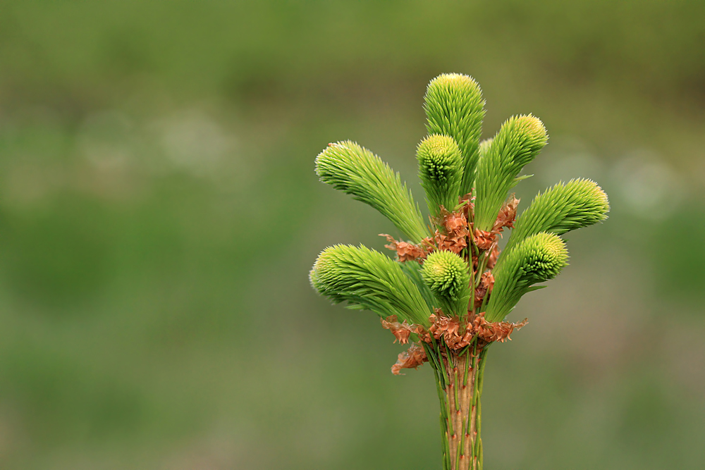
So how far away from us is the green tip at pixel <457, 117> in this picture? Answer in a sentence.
The z-distance from the camera to the green tip at pixel <457, 117> is 0.130 m.
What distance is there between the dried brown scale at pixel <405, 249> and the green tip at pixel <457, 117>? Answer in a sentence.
Measured in 3D, the distance from the dried brown scale at pixel <405, 249> to the green tip at pixel <457, 117> is 0.026 m.
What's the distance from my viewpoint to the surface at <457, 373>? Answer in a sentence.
The surface at <457, 373> appears at a camera distance of 0.133 m.
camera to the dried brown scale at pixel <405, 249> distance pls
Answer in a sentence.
The distance between the lens and the dried brown scale at pixel <405, 249> is 0.132 m.
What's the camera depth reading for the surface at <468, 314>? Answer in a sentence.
The distance from the camera to the surface at <468, 314> is 0.133 m.
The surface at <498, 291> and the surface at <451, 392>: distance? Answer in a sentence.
Between the surface at <498, 291> and the surface at <451, 392>, the distance is 0.020 m.
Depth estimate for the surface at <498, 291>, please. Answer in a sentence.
Seen from the camera, the surface at <498, 291> lies at a depth of 0.131 m.
